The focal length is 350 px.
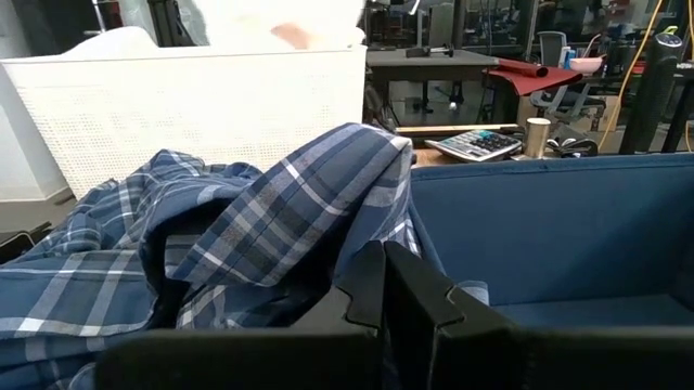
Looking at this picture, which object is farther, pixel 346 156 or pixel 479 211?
pixel 479 211

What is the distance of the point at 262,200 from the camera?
0.354 ft

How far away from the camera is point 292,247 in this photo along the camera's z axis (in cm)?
11.0

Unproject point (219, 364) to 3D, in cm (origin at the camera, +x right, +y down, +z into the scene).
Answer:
(-1.2, 1.6, 3.3)

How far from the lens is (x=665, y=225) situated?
30.7 centimetres

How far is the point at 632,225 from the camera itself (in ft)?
0.982

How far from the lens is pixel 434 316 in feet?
0.204

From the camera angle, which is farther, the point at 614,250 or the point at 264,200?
the point at 614,250

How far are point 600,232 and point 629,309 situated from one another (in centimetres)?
7.8

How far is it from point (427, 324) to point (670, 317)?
14.89 inches

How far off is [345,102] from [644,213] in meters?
0.300

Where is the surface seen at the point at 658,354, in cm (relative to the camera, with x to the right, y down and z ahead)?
(3.0, 1.5, 3.4)

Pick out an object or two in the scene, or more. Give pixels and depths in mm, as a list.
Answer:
- plaid shirt [283, 206]: 107 mm
- dark blue bin [542, 238]: 299 mm

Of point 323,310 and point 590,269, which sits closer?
point 323,310

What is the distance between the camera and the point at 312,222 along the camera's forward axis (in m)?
0.106

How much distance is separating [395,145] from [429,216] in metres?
0.202

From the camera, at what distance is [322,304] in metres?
0.065

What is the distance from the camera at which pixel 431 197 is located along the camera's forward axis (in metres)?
0.291
